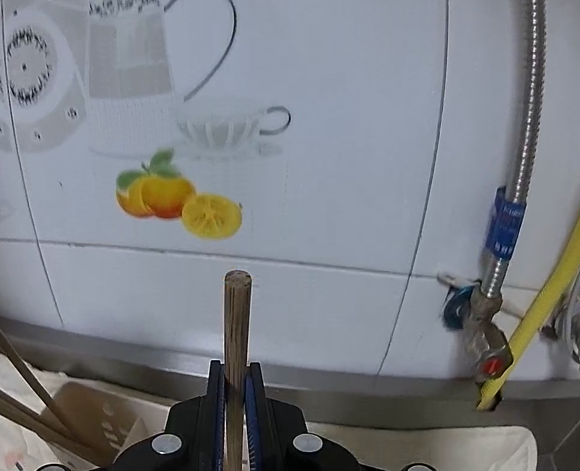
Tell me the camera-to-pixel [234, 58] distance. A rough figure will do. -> The camera is 22 cm from pixel [234, 58].
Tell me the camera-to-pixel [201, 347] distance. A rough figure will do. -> Approximately 33 cm.
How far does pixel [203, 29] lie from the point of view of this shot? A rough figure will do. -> Around 21 cm.
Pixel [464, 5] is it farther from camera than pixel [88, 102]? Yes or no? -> No.
